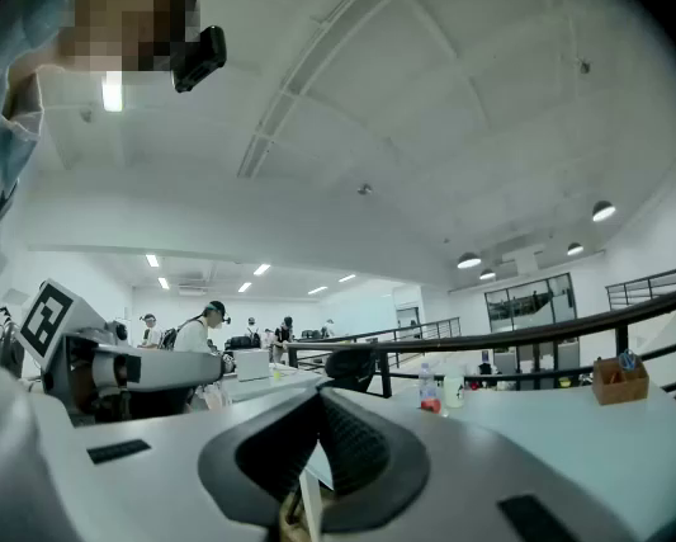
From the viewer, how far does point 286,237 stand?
2899 millimetres

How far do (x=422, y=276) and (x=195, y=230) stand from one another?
5.410 meters

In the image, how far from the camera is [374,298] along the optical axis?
601.2 cm

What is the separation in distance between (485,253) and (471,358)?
4429mm

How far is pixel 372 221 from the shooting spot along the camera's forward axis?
4.257 metres

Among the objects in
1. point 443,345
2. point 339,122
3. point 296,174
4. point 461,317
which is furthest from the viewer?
point 461,317

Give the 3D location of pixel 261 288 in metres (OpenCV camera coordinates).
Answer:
(-2.663, 0.595, 6.342)

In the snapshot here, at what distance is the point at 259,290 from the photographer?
6.339 metres

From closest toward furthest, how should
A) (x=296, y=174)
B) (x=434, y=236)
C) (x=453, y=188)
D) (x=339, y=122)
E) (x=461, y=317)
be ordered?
(x=339, y=122)
(x=296, y=174)
(x=453, y=188)
(x=434, y=236)
(x=461, y=317)

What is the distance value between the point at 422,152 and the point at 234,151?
2.961m

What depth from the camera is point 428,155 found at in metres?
2.959

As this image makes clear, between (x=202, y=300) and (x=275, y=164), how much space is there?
18.818 ft

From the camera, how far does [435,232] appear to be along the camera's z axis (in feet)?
16.481

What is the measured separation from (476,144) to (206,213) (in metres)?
4.363

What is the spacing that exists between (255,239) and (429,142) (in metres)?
3.117

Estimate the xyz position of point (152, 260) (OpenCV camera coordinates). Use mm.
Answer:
(-4131, -345, 3218)

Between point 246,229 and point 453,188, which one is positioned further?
point 453,188

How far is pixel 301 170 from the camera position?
300.8cm

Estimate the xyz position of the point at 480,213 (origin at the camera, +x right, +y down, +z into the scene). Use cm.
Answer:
(361.2, -151.5, 428.2)

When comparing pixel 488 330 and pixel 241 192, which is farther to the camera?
pixel 488 330

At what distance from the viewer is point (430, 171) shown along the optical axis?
10.778 ft

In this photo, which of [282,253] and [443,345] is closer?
[443,345]

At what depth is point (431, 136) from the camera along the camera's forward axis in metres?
2.607
